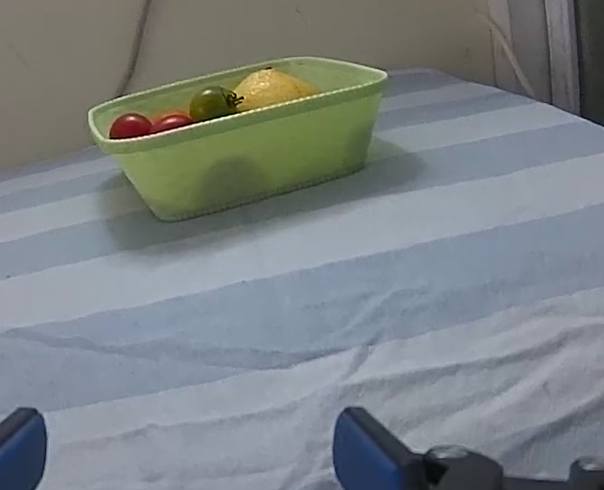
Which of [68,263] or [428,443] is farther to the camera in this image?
[68,263]

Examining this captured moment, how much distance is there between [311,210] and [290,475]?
0.184 metres

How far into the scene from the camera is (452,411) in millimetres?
209

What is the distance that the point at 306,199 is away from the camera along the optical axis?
1.217 ft

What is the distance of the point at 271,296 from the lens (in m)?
0.283

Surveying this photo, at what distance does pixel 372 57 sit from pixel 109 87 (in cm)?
26.2

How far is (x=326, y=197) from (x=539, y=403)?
0.192 metres

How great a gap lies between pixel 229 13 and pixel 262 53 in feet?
0.167

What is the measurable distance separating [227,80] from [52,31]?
20.3 cm

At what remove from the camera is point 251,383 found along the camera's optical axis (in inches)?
9.23

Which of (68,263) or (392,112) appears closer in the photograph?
(68,263)

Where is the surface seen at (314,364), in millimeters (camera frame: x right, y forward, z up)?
(5, 238, -42)

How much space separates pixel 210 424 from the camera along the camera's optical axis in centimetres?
21.8

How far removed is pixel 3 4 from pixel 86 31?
84 mm

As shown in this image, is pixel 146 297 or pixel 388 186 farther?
pixel 388 186

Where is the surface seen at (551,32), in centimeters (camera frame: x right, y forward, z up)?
(26.1, 63.6, 21.3)

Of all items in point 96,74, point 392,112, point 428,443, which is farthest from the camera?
point 96,74

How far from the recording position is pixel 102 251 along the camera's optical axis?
1.144 feet

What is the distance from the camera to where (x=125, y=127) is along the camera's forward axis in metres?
0.398

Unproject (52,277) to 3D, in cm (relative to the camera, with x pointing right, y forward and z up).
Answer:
(-12.8, 33.3, -1.6)

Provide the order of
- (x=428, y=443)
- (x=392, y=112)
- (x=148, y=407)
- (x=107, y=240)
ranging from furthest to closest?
(x=392, y=112)
(x=107, y=240)
(x=148, y=407)
(x=428, y=443)

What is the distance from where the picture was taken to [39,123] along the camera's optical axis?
0.609 m

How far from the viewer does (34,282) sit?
12.96 inches
